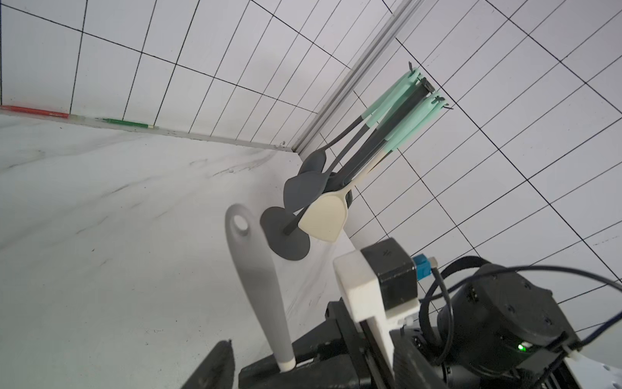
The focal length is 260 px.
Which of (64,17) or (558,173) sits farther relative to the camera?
(558,173)

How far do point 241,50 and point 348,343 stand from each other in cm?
56.0

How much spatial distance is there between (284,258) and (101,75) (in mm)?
455

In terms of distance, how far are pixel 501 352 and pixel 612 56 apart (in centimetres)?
60.6

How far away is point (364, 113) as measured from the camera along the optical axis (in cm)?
48.4

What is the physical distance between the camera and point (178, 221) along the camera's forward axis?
447mm

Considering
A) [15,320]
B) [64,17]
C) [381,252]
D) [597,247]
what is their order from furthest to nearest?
[597,247] > [64,17] > [15,320] > [381,252]

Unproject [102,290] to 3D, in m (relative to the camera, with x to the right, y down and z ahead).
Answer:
(-0.266, 0.115, 0.322)

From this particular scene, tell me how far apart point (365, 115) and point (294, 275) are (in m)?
0.337

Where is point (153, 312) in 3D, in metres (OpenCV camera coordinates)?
(-0.214, 0.150, 0.344)

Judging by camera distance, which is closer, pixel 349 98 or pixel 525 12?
pixel 525 12

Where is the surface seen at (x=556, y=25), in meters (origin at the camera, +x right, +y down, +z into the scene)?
(0.482, -0.312, 0.518)

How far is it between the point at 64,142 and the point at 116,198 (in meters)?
0.114

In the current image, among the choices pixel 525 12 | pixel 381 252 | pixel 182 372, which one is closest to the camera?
pixel 381 252

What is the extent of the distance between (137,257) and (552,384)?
1.622ft

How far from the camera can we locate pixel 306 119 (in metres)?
0.865

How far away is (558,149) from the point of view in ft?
1.702

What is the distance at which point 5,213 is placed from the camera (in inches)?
12.07

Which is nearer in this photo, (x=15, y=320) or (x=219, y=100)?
(x=15, y=320)

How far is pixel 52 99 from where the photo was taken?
429 mm

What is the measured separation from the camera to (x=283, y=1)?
1.710ft

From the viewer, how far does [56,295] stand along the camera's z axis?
0.960 ft

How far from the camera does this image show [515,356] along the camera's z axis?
0.175 m
